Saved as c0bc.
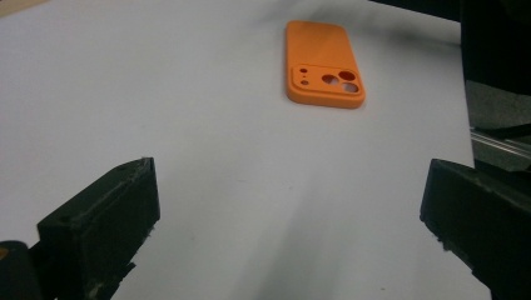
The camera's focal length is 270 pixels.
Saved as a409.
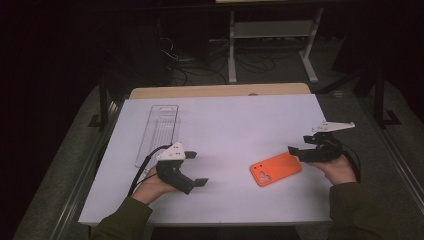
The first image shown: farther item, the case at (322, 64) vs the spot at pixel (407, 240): case at (322, 64)
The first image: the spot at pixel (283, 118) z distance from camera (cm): 24.0
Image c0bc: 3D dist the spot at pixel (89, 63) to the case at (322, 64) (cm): 23.1
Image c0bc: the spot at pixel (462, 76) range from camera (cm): 31.8
